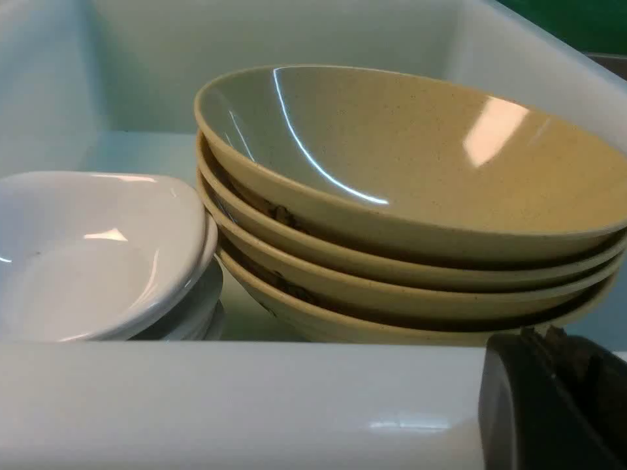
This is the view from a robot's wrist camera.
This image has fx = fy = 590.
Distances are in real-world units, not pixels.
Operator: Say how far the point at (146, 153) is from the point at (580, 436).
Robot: roughly 53.9 cm
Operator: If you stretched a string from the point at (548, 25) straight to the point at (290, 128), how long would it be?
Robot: Best guess: 40.5 cm.
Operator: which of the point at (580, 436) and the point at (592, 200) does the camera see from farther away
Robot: My answer is the point at (592, 200).
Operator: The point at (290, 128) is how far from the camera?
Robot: The camera is 37.7 cm from the point at (290, 128).
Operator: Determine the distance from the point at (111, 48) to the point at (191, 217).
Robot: Straight line: 37.6 cm.
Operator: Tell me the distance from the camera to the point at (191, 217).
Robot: 27.8 cm.
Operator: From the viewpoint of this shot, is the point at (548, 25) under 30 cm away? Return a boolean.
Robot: False
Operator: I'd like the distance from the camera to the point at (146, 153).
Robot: Roughly 57.1 cm from the viewpoint.
